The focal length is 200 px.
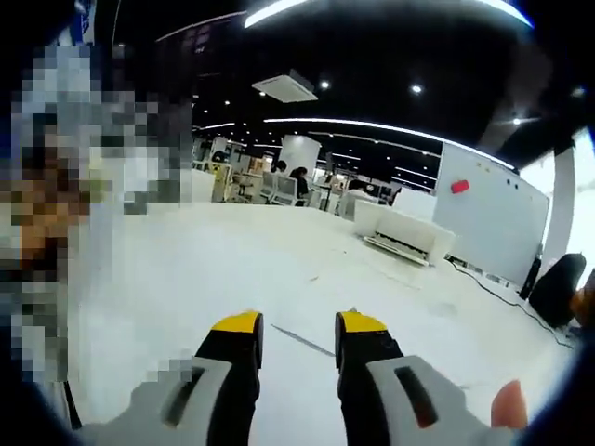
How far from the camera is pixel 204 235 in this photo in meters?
0.394

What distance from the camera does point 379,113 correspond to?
10.898 feet

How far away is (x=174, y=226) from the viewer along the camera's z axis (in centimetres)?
39.0

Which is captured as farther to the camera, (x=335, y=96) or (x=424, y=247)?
(x=335, y=96)

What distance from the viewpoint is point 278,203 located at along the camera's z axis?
3.400 meters

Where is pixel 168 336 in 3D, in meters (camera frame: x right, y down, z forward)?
(-0.124, 0.107, 0.134)

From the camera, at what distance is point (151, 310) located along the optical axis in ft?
0.505

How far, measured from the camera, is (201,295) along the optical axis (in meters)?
0.215

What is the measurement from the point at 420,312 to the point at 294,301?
0.237 meters

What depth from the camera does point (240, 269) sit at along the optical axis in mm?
304

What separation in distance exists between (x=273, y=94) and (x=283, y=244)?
378.1 centimetres

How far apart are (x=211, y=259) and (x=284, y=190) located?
3.099m

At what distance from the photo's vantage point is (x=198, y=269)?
0.267m

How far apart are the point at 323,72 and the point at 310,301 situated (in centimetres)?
344.4

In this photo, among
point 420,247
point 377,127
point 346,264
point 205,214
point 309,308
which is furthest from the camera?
point 377,127

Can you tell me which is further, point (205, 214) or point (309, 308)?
point (205, 214)

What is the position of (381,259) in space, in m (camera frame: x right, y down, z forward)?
(0.247, 0.102, 0.537)

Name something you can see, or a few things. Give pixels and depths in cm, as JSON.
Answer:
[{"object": "white printer-like box", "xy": [403, 232], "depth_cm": 67.6}, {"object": "distance", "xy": [300, 183], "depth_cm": 336.7}, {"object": "white table", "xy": [186, 269], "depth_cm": 25.5}]
